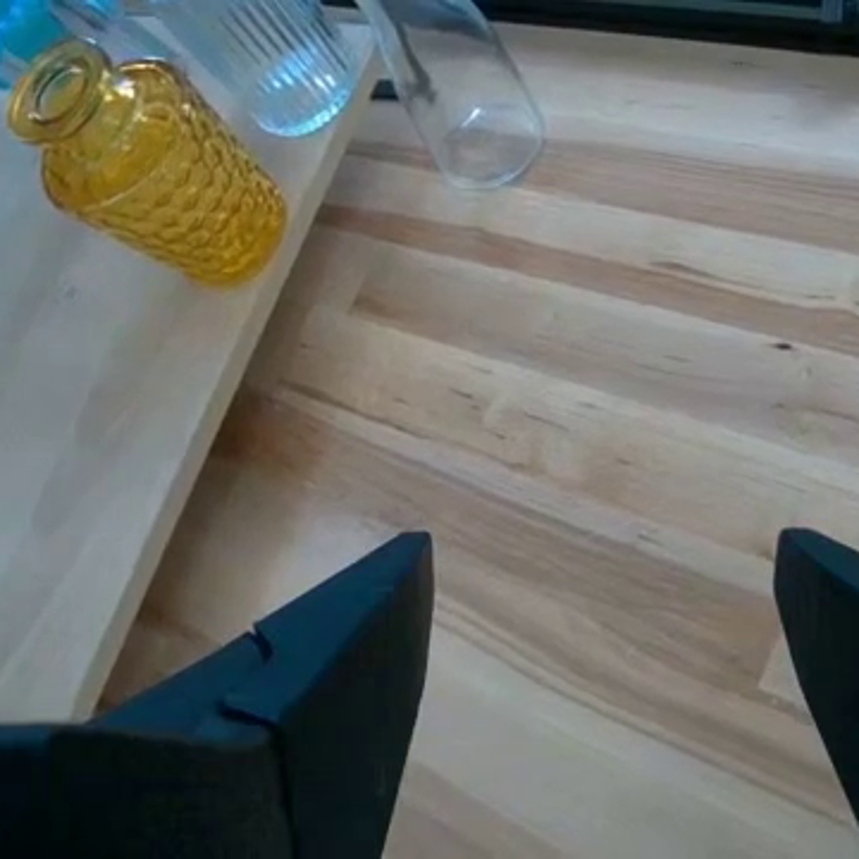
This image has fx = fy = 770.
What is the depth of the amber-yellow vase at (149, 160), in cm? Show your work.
True size ≈ 6.8 cm
Endpoints: (111, 233), (190, 83)
Size in pixels = √((190 − 111)² + (233 − 83)²) = 170 px
Depth = focal length × true size / size in pixels = 770 × 6.8 / 170 = 30.8 cm
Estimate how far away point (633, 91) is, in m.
0.384
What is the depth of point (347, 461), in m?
0.368
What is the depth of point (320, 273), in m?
0.409
